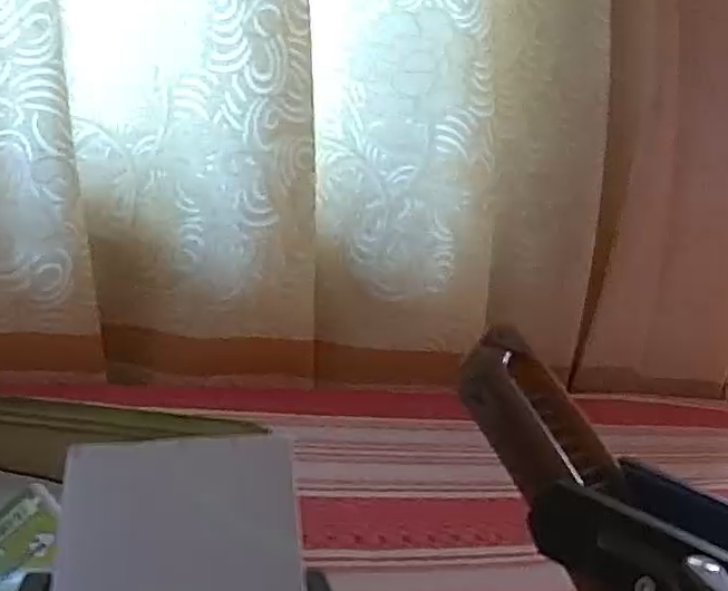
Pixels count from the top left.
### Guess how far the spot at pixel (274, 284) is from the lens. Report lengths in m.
0.496 m.

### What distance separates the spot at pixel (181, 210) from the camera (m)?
0.470 m.

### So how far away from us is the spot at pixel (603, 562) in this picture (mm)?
133 mm.

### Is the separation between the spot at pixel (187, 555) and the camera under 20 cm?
Yes.

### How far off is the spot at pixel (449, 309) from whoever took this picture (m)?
0.556 m.

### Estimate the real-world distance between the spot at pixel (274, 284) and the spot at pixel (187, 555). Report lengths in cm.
40.4 cm.

